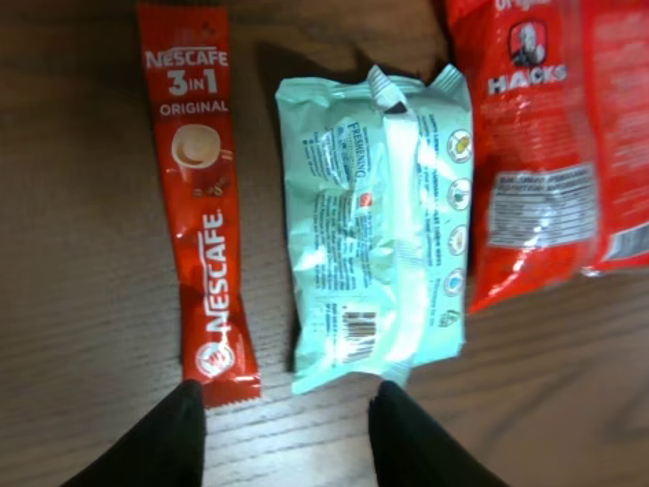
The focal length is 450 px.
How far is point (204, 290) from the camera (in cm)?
17.5
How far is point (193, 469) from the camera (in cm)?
8.7
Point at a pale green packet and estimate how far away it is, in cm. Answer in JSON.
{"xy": [377, 132], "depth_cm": 16.6}
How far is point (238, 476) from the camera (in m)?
0.204
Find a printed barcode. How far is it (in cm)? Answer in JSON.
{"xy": [358, 321], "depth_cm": 18.2}
